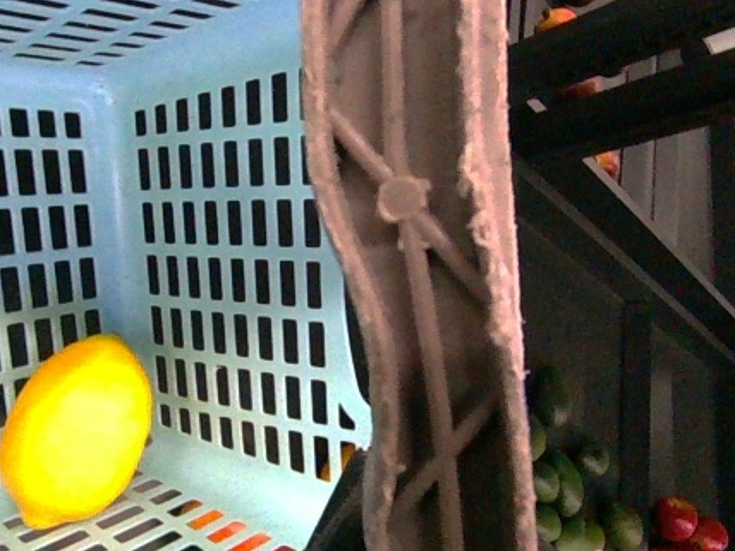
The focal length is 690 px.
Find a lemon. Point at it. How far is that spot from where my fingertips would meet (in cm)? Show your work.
Where the fingertips would meet: pixel (410, 448), depth ≈ 10.2 cm
Lemon: pixel (76, 431), depth ≈ 28.8 cm
Ahead = object depth - fingertip depth = 28.8 - 10.2 = 18.6 cm
Right of the fingertips ≈ -12.2 cm
Down from the fingertips ≈ 2.7 cm
Straight-line distance = √(ahead² + right² + down²) = √(18.6² + (-12.2)² + 2.7²) = 22.4 cm
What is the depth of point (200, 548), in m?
0.305
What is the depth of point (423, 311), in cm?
6.8
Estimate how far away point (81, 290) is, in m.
0.347
